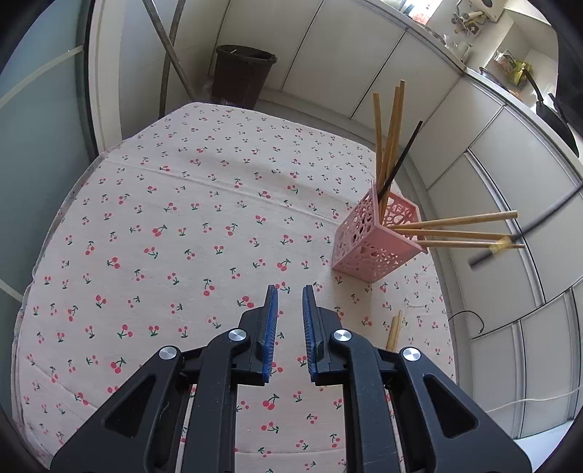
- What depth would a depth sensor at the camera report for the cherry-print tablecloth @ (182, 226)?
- approximately 0.239 m
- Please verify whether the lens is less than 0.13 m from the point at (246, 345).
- yep
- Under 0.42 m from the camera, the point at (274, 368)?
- yep
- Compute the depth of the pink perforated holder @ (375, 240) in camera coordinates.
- approximately 0.223 m
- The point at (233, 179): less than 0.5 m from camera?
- yep
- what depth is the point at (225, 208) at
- approximately 0.274 m
